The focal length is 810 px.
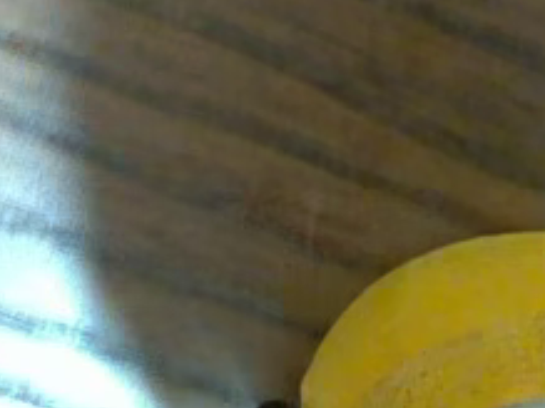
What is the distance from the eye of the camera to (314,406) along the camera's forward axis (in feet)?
0.30

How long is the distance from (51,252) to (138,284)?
1.1cm

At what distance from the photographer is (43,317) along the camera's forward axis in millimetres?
101

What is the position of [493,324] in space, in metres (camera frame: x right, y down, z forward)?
(0.022, 0.012, 0.079)

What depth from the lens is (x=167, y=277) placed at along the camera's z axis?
0.10 m

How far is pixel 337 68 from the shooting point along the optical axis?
3.42 inches

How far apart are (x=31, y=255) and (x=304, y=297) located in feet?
0.11

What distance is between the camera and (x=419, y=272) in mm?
91

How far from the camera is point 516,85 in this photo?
8.6 cm

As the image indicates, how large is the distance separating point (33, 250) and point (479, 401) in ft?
0.17

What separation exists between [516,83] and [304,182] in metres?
0.03

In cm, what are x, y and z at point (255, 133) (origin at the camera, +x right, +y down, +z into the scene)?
(-0.2, -0.8, 9.0)

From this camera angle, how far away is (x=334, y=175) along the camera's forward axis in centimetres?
9.1

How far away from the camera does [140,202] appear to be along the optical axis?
95 mm

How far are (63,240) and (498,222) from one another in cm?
5.0

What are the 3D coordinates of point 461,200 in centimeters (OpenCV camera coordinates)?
(2.2, 0.0, 9.1)

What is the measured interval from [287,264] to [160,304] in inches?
0.64

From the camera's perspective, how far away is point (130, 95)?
0.296 ft
